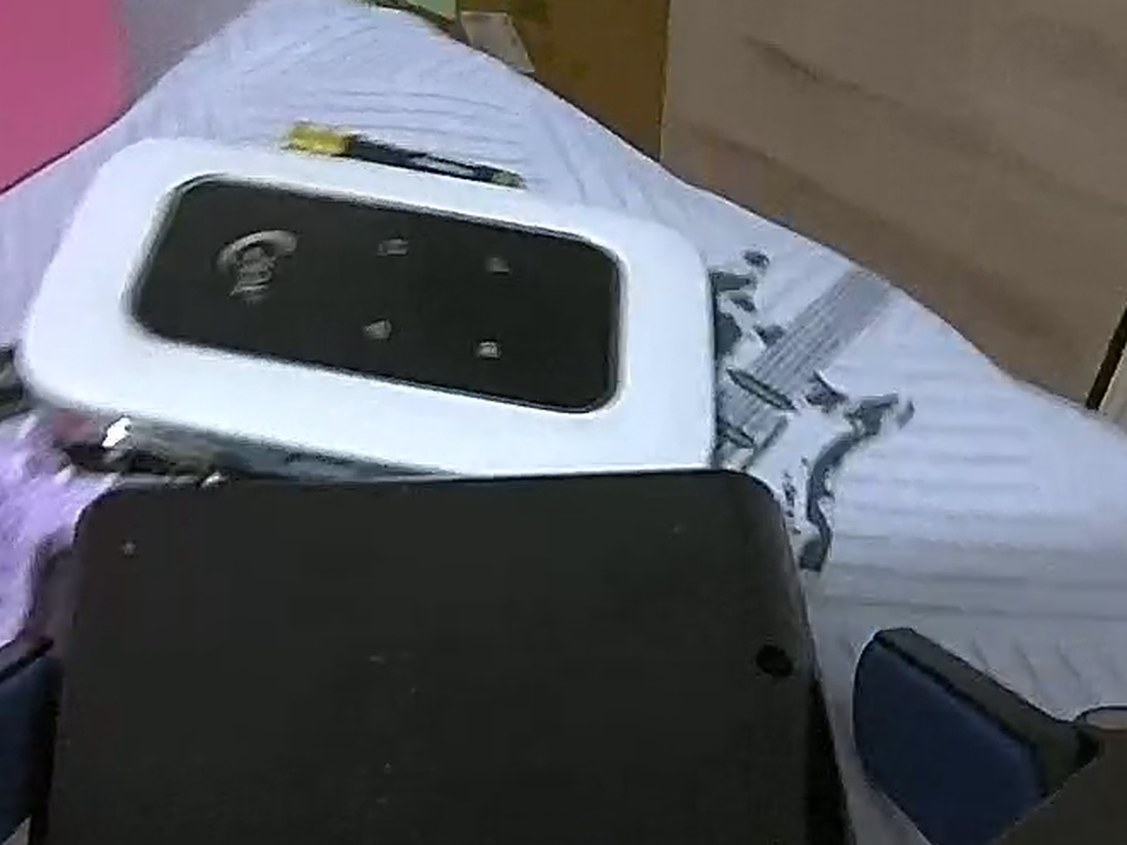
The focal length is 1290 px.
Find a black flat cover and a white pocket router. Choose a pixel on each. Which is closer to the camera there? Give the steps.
Black flat cover: pixel (448, 700), depth ≈ 12.0 cm
White pocket router: pixel (378, 321), depth ≈ 18.7 cm
Comparison: 12.0 < 18.7
Answer: black flat cover
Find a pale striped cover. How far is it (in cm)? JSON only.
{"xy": [1076, 545], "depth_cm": 17.7}
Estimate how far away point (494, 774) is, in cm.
11.5
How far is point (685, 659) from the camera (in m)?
0.122
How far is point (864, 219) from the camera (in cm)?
102.3
